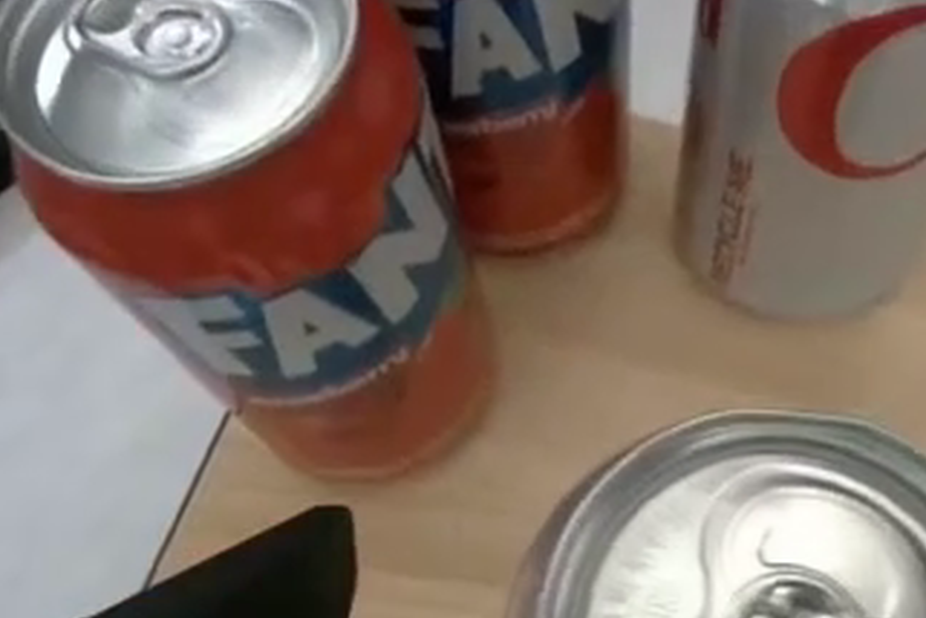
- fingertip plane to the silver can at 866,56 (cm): 7.1
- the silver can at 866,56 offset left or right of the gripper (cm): right 3.5
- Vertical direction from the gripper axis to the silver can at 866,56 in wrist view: up
